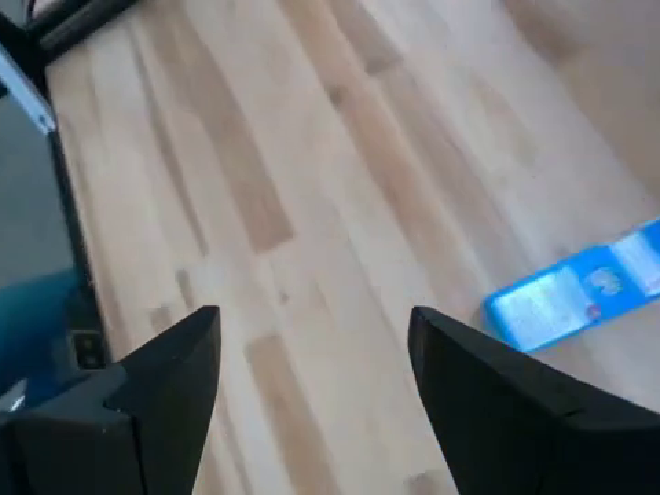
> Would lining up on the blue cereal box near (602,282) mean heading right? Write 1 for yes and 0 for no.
1
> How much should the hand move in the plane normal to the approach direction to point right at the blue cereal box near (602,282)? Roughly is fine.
19 centimeters right and 6 centimeters down
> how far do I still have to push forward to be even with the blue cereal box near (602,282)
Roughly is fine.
~15 centimeters
